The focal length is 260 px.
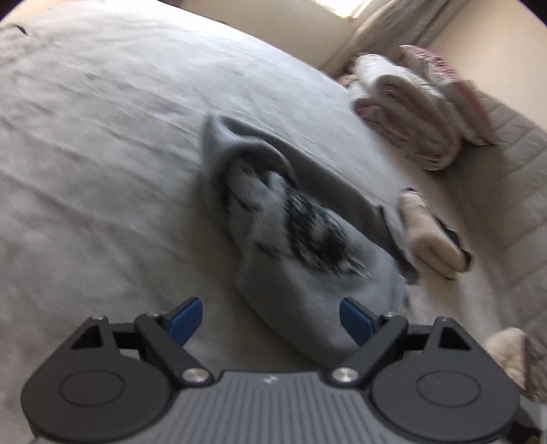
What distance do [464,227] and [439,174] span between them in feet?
1.041

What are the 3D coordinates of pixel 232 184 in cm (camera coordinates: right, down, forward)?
(-3.2, -4.8, 21.4)

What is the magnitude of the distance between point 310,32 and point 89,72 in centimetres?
212.8

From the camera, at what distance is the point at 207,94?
14.72 inches

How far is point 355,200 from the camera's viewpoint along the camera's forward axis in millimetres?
325

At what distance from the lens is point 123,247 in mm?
168

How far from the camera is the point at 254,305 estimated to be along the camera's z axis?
0.618ft

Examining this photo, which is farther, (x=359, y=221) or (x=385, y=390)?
(x=359, y=221)

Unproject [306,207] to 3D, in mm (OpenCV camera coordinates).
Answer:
(33, -30, 226)

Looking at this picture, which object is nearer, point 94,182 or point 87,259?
point 87,259

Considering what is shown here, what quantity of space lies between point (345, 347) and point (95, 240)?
205mm

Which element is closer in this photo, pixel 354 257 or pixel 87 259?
pixel 87 259

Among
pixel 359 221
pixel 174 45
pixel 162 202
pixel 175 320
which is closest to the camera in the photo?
pixel 175 320

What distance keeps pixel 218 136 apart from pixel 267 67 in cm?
62.5

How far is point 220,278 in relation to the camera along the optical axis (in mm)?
197

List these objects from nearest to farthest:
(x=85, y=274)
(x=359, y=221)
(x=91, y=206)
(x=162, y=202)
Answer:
(x=85, y=274)
(x=91, y=206)
(x=162, y=202)
(x=359, y=221)

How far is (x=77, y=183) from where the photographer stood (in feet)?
0.561

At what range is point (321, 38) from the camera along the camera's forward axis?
5.399ft

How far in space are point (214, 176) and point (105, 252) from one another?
0.362ft

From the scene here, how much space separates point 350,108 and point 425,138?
33.0 cm

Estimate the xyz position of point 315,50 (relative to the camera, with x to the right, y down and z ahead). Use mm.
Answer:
(388, -1644, 1743)

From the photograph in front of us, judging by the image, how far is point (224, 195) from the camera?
0.711 feet

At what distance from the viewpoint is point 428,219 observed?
41.9 centimetres
